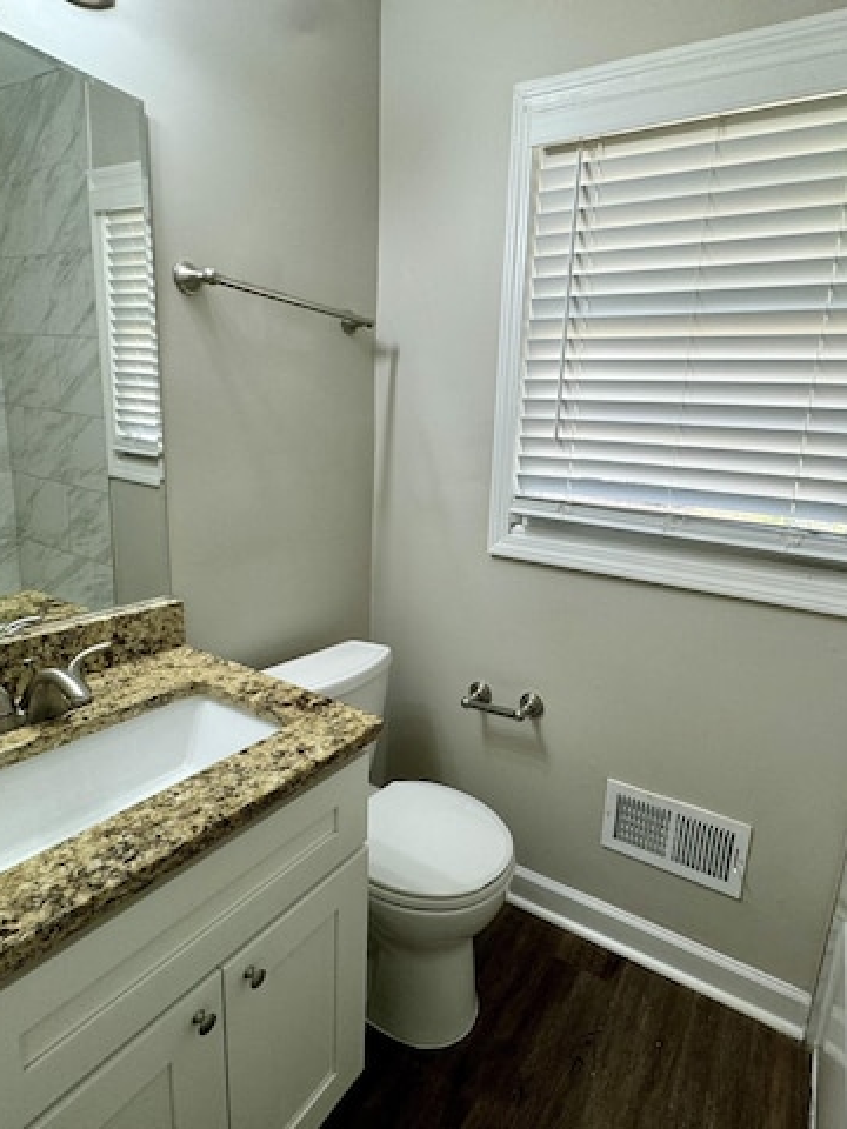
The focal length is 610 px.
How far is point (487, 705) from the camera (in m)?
1.718
